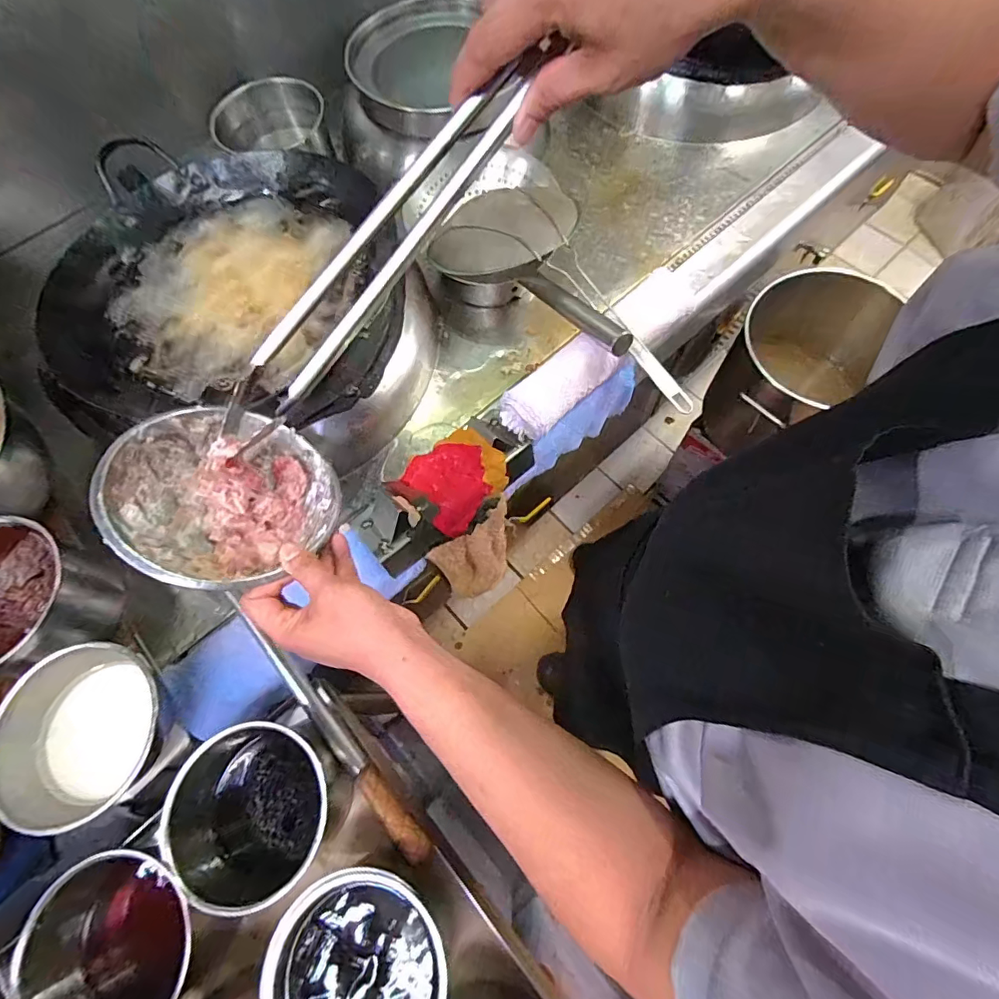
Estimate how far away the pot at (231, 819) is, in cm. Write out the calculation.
Edge pixels: (244, 722), (244, 917)
Real size ≈ 19.4 cm
Size in the image = 917 - 722 = 195 px
Focal length ≈ 500 px
Distance = focal length × real size / size in the image = 500 × 19.4 / 195 = 49.7 cm
